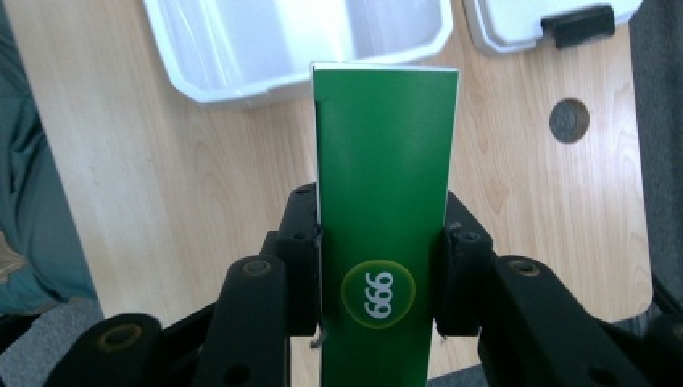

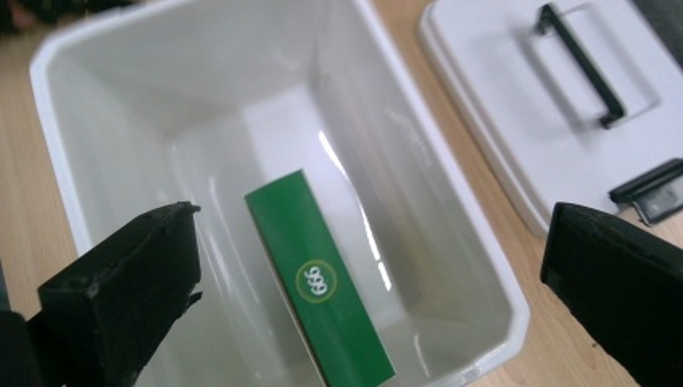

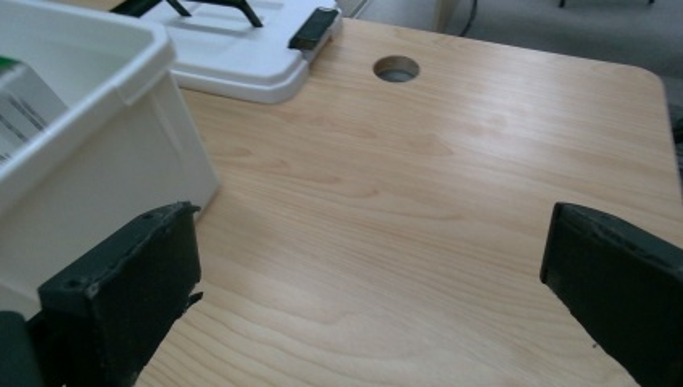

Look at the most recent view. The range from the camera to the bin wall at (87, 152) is 16 centimeters.
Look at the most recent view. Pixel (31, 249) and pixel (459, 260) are 23 centimeters apart.
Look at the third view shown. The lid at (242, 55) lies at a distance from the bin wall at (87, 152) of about 22 centimeters.
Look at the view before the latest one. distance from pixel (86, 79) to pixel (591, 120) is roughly 36 centimeters
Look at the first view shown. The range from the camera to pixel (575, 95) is 38 centimeters.
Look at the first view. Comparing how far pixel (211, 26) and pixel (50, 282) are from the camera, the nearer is pixel (211, 26).
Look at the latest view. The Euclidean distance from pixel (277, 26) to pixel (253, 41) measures 3 centimeters.
